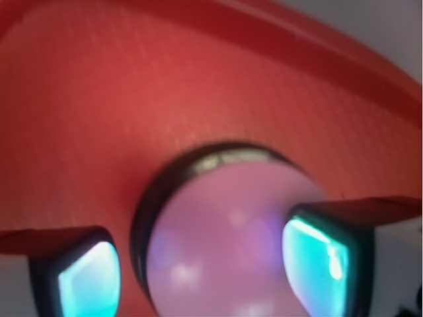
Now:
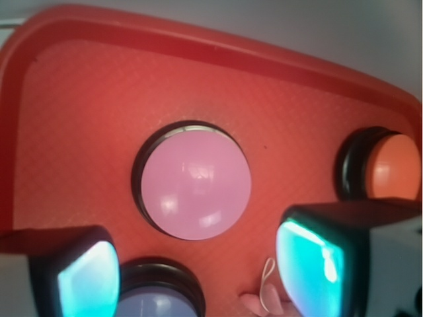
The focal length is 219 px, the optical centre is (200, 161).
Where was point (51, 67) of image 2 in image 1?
[41, 32]
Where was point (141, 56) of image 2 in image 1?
[178, 33]
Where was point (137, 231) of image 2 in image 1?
[132, 301]
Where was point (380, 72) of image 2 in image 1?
out of view
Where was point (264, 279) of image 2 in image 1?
out of view
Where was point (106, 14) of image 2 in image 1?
out of view
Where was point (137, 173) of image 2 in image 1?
[146, 222]
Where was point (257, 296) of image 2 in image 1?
out of view
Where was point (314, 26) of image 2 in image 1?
out of view
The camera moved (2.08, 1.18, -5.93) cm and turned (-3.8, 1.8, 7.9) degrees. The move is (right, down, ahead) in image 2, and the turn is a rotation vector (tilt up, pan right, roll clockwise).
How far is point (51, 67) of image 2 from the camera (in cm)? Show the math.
Same point in image 1: (41, 32)
Lens distortion: too large to triangulate
Depth by eye ≈ 14.3 cm
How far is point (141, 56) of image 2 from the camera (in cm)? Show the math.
Same point in image 1: (178, 33)
Lens distortion: small
Corrected for the turn = (178, 33) rotated by (3.8, -1.8, -7.9) degrees = (151, 17)
Disparity in y = 17 - 56 = -39 px
Pixels from centre = 17 - 161 = -144 px
Depth = (focal length * move down - pixels from centre * move ahead) / disparity = (219 * 1.18 - (-144) * (-5.93)) / (-39) = (258.42 - 853.92) / (-39) = -595.5 / (-39) = 15.3 cm
